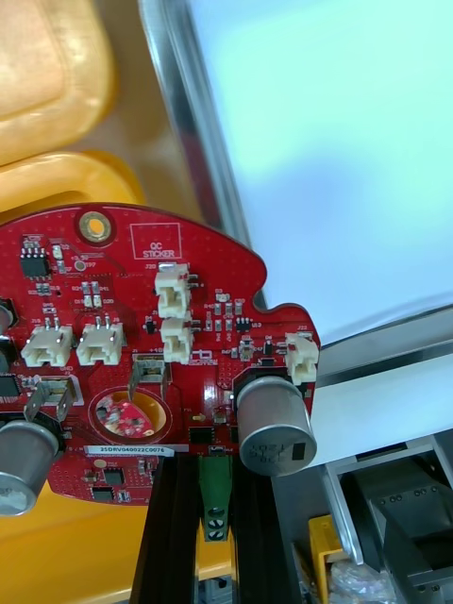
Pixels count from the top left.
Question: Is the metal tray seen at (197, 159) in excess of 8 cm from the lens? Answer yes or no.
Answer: yes

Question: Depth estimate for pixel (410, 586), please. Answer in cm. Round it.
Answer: The camera is separated from pixel (410, 586) by 36 cm.

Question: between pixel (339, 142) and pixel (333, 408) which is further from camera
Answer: Ranking pixel (339, 142) and pixel (333, 408) by depth, the farther comes out as pixel (333, 408).

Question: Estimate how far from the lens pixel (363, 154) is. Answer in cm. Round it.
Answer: Relative to the camera, pixel (363, 154) sits at a depth of 21 cm.

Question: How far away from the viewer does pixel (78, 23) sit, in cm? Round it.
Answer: The distance from the camera to pixel (78, 23) is 12 cm.

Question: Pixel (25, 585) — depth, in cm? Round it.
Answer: Seen from the camera, pixel (25, 585) lies at a depth of 29 cm.

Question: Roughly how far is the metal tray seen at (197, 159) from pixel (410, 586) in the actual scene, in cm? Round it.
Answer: The 3D distance between the metal tray seen at (197, 159) and pixel (410, 586) comes to 45 cm.

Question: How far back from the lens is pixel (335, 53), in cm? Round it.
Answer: From the look of it, pixel (335, 53) is 19 cm from the camera.

